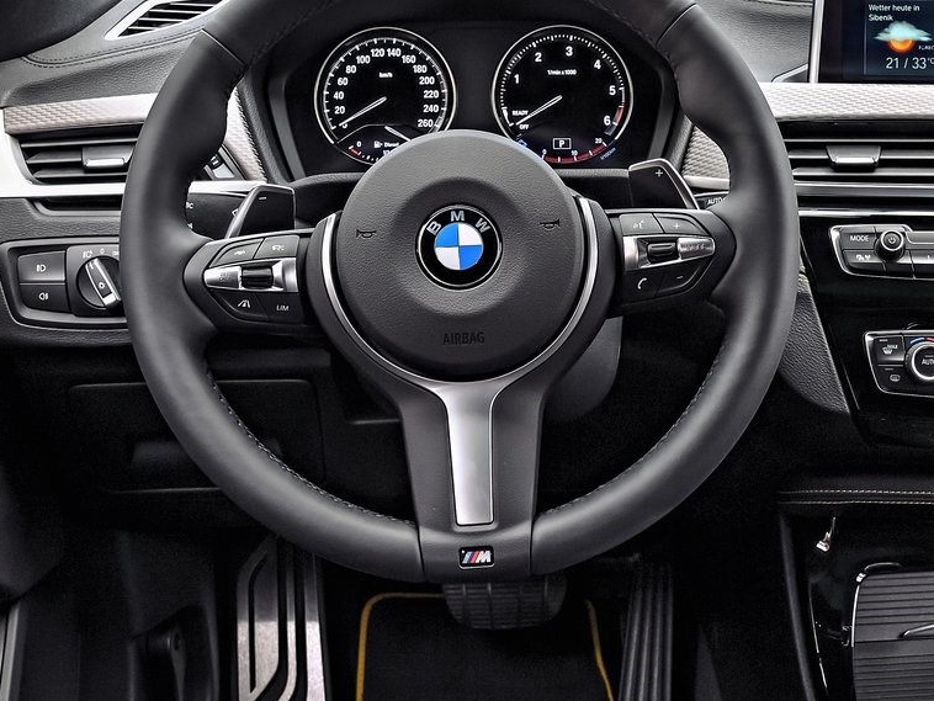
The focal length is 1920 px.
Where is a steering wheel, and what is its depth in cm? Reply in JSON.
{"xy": [461, 270], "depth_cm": 100.5}
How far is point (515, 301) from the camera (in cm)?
100.4
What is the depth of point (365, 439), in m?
1.226
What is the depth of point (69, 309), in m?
1.217
